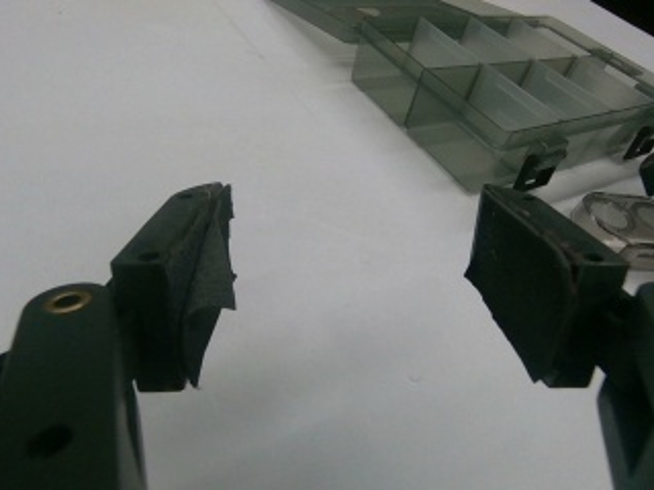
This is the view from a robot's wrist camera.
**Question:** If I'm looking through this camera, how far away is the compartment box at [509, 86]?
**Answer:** 9.9 inches.

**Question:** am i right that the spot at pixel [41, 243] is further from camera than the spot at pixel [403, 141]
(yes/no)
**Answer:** No.

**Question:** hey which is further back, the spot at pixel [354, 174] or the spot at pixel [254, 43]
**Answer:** The spot at pixel [254, 43].

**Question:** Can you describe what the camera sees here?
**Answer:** Two dark gripper fingers with ragged-edged pads reach in from the left and right over a plain white surface. Beyond them, toward the upper right, is an open, see-through grey-green box with compartments and dark latches. A shiny, clear or silvery item with rounded shapes in it is partly visible at the right edge.

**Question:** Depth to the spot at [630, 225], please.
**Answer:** 8.8 inches.

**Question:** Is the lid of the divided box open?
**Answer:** Yes, it's open.

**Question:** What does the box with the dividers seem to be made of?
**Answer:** Translucent plastic

